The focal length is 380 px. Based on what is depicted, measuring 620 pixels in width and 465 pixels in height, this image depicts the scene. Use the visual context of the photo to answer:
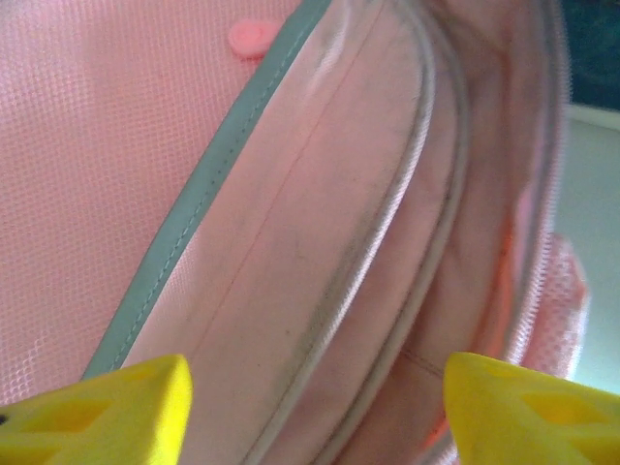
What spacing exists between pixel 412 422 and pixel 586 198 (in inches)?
6.44

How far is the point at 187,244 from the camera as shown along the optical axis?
119mm

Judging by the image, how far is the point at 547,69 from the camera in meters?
0.132

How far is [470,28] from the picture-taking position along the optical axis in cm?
14.8

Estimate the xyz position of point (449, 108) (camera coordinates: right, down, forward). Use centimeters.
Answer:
(5.3, -4.7, 14.4)

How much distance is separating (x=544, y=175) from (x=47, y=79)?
166mm

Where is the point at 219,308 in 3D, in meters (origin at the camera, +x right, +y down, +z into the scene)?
(-0.028, 0.024, 0.119)

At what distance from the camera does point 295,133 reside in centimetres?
12.4

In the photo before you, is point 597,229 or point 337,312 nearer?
point 337,312

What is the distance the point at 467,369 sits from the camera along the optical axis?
8.1cm

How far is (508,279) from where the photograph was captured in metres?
0.124

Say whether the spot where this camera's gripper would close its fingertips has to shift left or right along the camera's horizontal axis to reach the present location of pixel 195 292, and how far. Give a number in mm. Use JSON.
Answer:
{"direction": "left", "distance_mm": 38}

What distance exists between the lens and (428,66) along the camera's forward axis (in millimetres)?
125

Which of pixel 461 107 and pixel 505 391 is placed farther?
pixel 461 107

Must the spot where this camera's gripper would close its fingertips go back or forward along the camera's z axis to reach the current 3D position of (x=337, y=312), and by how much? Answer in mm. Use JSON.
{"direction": "forward", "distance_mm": 23}

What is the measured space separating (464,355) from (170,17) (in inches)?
5.44

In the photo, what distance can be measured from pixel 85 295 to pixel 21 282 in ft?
0.068

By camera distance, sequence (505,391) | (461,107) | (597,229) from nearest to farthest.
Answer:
(505,391)
(461,107)
(597,229)

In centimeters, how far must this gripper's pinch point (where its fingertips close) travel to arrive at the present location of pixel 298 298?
2.9

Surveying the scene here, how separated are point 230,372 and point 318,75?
10.0cm

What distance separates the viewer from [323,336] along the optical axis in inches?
4.59

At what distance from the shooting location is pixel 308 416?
0.125 m

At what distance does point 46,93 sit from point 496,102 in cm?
15.9

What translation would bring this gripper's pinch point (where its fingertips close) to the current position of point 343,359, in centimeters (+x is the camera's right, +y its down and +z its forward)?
(0.9, 0.8, 3.4)

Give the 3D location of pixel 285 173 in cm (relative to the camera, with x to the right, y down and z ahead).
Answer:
(-0.8, -1.9, 12.2)

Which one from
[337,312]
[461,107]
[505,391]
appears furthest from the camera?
[461,107]
